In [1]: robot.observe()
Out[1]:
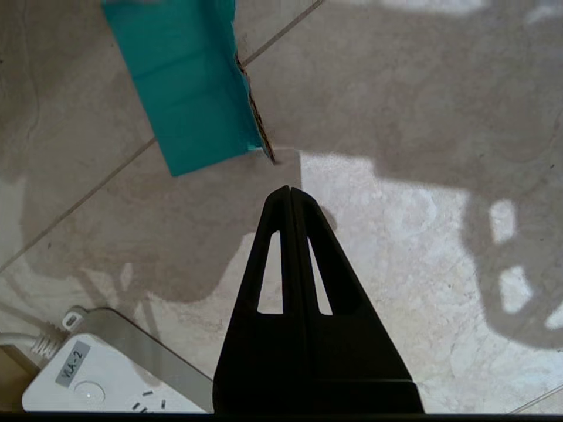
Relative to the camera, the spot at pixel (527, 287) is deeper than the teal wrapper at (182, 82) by five centimetres.
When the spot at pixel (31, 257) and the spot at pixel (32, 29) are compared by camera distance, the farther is the spot at pixel (31, 257).
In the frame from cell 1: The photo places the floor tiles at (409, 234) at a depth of twenty-seven centimetres.
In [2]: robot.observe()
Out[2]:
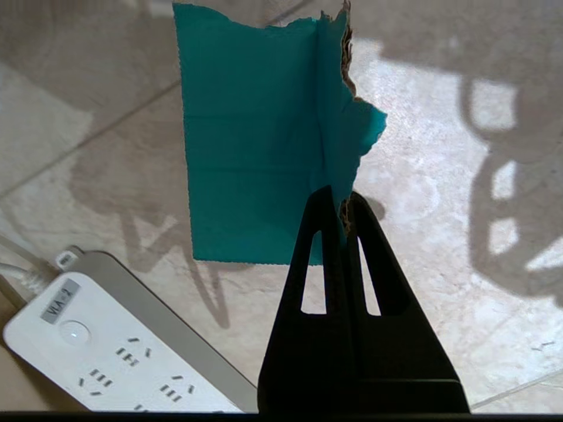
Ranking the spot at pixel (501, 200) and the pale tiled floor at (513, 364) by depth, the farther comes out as the pale tiled floor at (513, 364).
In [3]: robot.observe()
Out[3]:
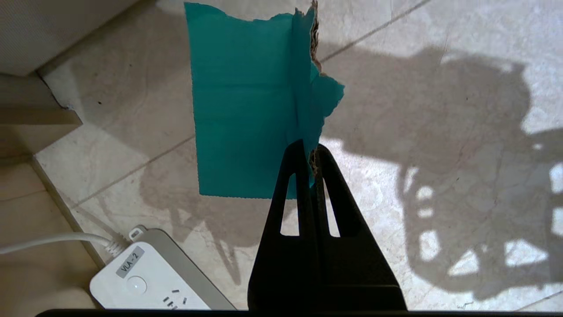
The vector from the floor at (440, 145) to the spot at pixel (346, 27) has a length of fifteen centimetres.
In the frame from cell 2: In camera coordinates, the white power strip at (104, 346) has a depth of twenty-eight centimetres.
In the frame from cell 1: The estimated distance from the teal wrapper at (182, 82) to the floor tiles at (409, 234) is eighteen centimetres.
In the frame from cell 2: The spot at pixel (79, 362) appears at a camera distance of twenty-nine centimetres.
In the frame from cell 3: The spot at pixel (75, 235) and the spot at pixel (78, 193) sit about seven centimetres from each other.
